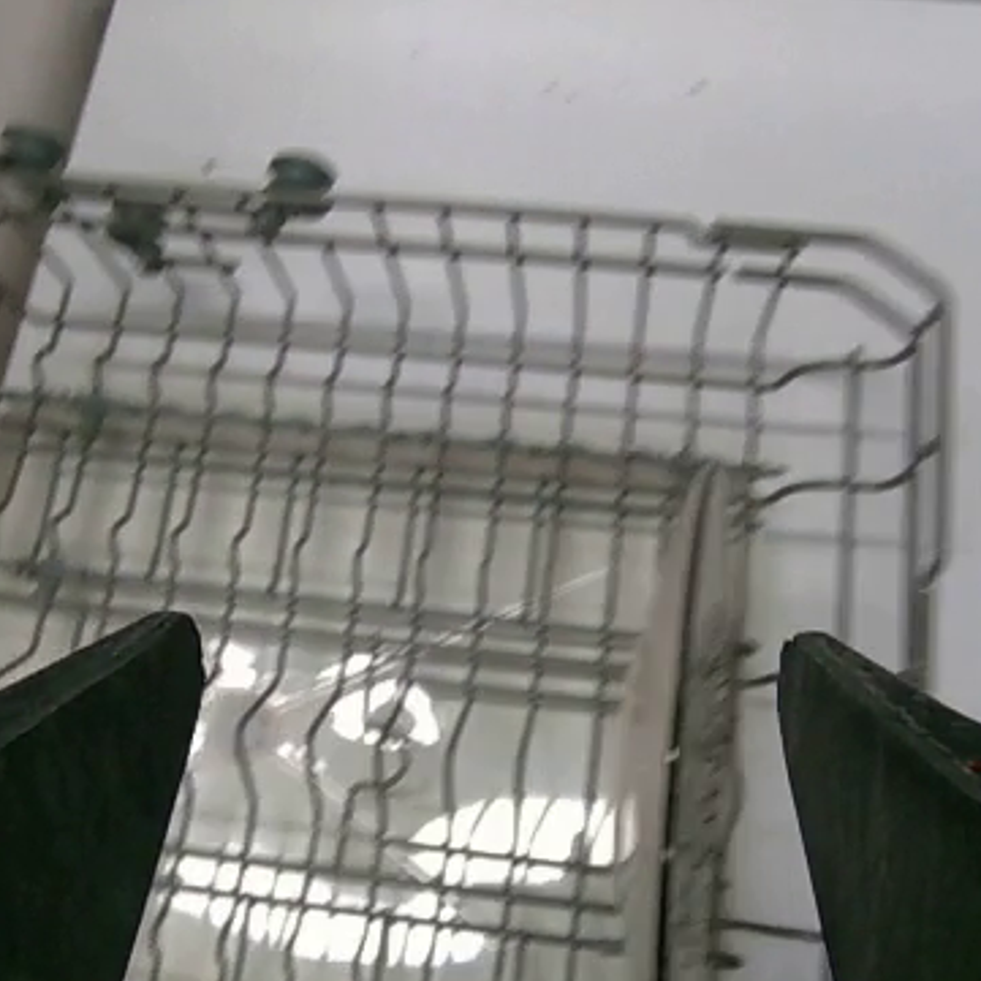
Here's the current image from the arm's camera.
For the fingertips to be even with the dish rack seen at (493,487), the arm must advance 10.2 in.
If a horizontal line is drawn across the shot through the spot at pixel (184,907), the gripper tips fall above it.
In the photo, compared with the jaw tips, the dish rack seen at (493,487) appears higher.
